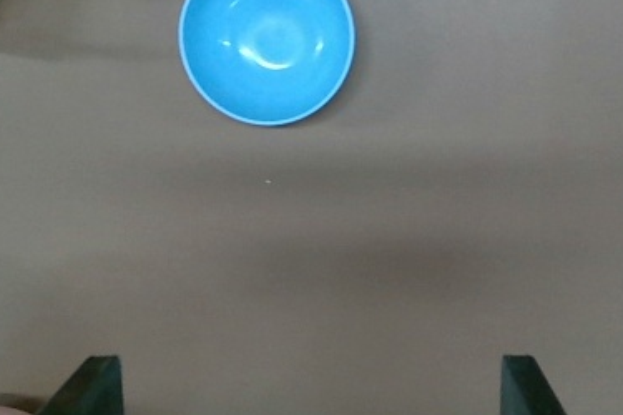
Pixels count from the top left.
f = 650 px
forward reach from the jaw tips to the blue bowl seen at <266, 24>: 37.2cm
left-right and up-down from the tool axis to the blue bowl seen at <266, 24>: left by 6.2cm, then up by 11.4cm
